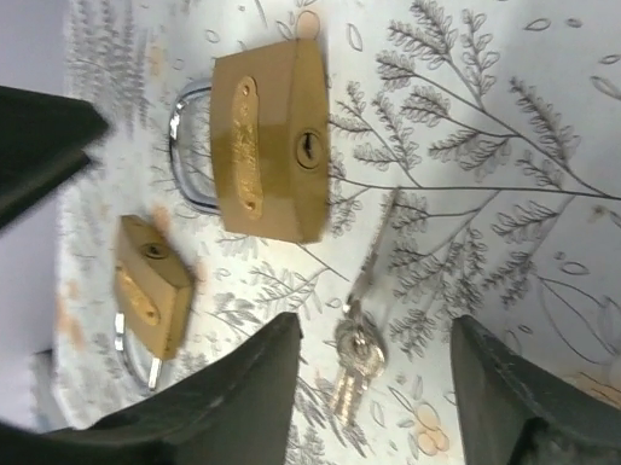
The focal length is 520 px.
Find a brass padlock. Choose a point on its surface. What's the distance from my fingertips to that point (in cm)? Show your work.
Where the fingertips would meet: pixel (375, 326), depth: about 14.9 cm
Brass padlock: pixel (268, 87), depth: about 17.5 cm
Ahead = object depth - fingertip depth = 17.5 - 14.9 = 2.6 cm
Right of the fingertips: about -3.6 cm
Down from the fingertips: about -7.7 cm
Distance = sqrt(ahead^2 + right^2 + down^2) = sqrt(2.6^2 + (-3.6)^2 + (-7.7)^2) = 8.9 cm
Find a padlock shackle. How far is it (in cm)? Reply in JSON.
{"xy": [201, 201], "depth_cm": 24.1}
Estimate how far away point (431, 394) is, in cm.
16.6
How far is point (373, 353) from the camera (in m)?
0.181
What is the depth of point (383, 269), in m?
0.172
